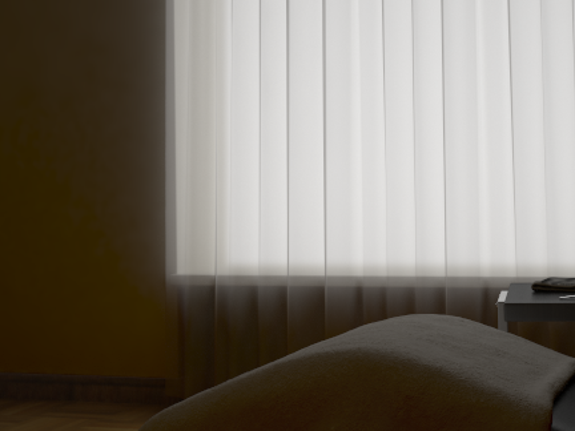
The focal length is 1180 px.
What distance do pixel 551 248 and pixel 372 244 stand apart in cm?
62

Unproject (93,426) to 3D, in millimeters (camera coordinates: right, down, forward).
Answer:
(-649, 705, 4113)

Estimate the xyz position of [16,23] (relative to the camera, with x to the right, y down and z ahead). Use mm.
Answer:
(-1063, -758, 4644)

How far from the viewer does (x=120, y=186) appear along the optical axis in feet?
14.8

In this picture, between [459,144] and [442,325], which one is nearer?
[442,325]

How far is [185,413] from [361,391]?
0.36 meters

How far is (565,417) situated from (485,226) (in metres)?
1.83

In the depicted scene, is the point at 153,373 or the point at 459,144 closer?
the point at 459,144

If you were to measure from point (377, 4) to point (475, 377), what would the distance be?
2.15m

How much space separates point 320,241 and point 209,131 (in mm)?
579

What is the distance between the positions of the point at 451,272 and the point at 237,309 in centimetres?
79

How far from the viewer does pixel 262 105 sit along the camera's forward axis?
4161mm

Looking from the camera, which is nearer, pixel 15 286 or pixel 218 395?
pixel 218 395

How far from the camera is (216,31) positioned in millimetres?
4245

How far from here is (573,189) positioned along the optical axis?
3.83 meters

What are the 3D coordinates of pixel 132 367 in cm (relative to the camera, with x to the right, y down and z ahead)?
(-57, 56, 451)

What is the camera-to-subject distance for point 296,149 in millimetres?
4130

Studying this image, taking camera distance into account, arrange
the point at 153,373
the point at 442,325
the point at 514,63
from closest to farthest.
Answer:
the point at 442,325 → the point at 514,63 → the point at 153,373

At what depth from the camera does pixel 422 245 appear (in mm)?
3971

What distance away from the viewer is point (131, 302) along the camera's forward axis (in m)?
4.50

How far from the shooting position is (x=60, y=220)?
181 inches

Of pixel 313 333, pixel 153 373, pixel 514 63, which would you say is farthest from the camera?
pixel 153 373

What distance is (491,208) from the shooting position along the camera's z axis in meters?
3.91
